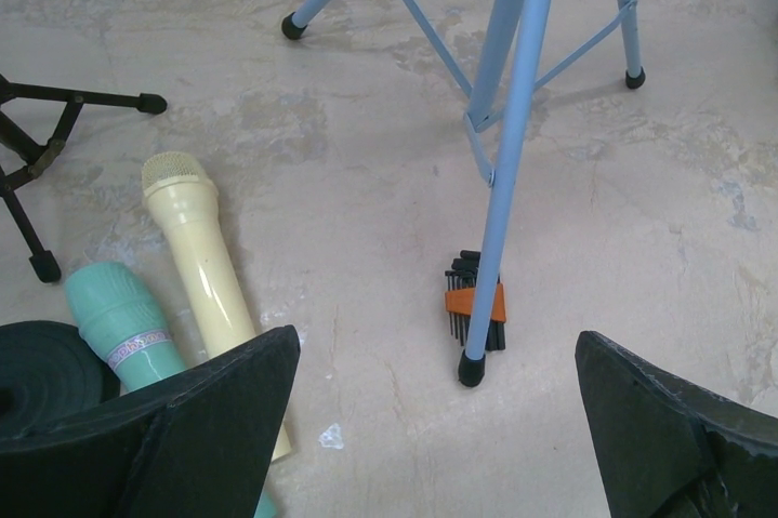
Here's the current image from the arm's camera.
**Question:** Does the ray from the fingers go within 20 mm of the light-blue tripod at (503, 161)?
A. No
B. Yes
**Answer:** A

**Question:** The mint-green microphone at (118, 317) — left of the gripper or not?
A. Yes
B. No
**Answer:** A

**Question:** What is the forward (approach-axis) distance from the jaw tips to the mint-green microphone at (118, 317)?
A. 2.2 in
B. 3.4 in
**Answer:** B

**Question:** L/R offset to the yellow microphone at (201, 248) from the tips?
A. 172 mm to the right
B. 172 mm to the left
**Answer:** B

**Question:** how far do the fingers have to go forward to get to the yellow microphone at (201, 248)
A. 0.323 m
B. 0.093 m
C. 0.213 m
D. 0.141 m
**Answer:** D

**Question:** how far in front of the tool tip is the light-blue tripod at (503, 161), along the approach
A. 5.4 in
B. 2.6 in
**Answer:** A

